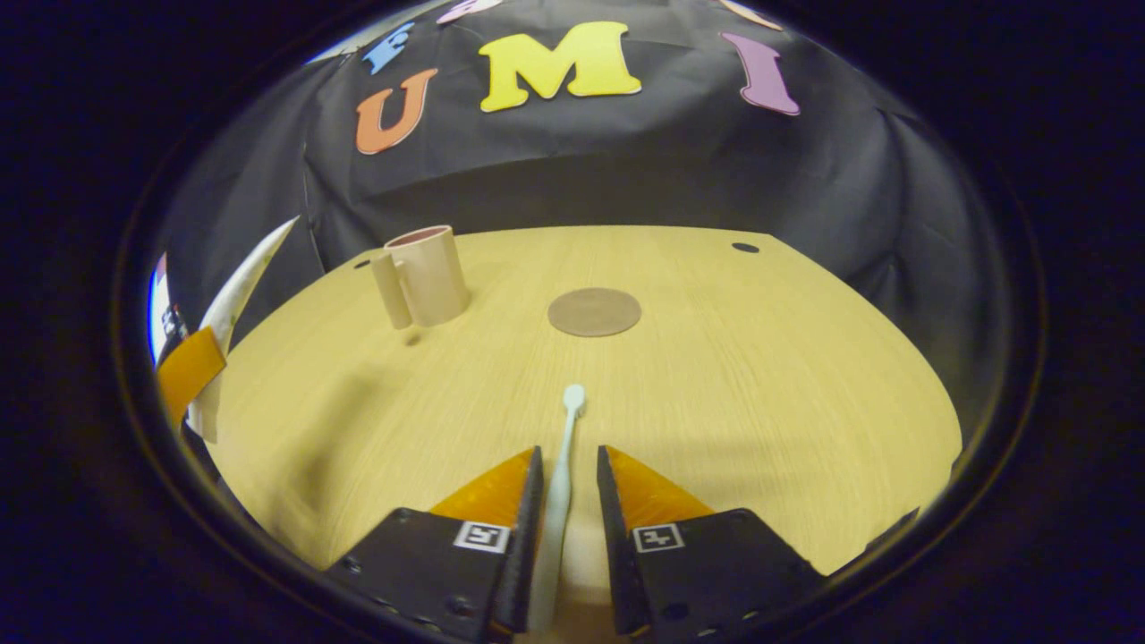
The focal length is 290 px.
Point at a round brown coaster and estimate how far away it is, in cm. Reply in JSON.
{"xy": [590, 311], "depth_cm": 29.6}
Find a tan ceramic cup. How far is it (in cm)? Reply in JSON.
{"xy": [419, 278], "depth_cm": 25.9}
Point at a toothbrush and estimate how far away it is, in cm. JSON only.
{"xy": [555, 538], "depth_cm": 10.2}
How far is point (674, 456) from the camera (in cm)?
14.8
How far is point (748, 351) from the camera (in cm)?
22.3
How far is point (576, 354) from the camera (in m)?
0.238
